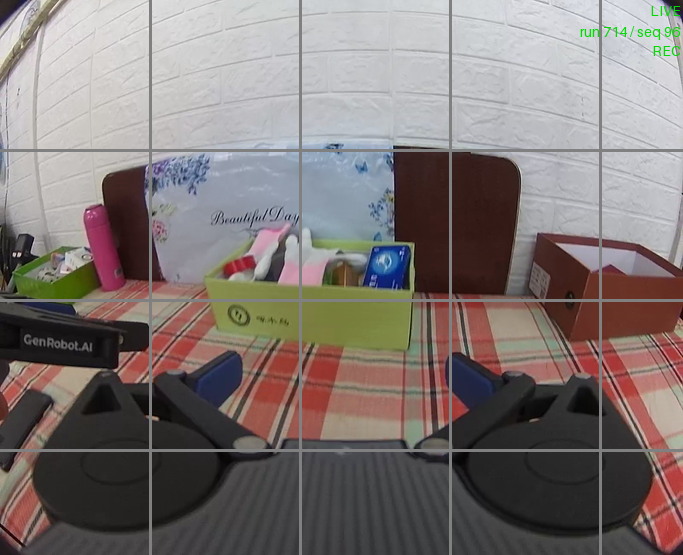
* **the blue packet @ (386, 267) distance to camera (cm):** 43.4
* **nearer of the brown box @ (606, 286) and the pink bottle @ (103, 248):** brown box
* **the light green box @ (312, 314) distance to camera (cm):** 39.6
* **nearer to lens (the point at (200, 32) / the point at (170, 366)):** point at (170, 366)
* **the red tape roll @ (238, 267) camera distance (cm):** 43.2
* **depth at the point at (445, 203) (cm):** 48.3
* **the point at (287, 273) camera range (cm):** 42.1
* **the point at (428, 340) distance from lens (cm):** 41.2
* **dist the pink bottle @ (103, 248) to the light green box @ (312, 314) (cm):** 52.6
